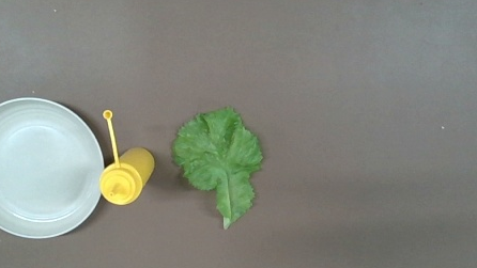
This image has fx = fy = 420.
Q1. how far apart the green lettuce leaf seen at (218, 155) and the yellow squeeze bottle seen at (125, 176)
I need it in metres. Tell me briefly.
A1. Best guess: 0.170 meters.

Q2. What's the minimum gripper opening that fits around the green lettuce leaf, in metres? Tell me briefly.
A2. About 0.107 meters across.

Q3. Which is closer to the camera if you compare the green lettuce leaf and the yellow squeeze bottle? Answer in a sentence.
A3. That's the yellow squeeze bottle.

